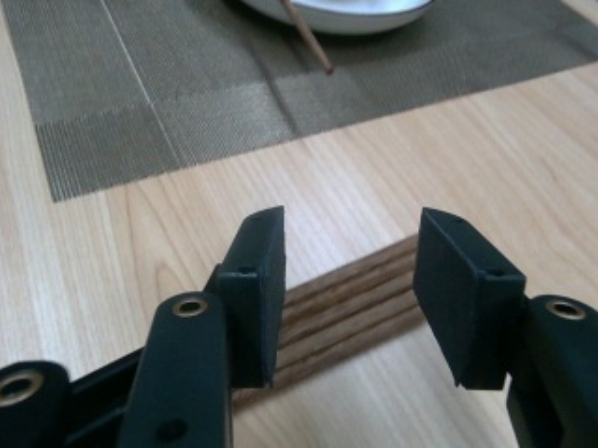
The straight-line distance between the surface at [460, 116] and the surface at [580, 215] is 9 cm.
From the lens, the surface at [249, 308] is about 7 cm away.
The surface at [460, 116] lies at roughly 25 cm from the camera.
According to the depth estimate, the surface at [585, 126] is 27 cm from the camera.
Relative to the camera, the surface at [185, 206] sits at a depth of 19 cm.
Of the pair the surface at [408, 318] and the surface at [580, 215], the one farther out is the surface at [580, 215].
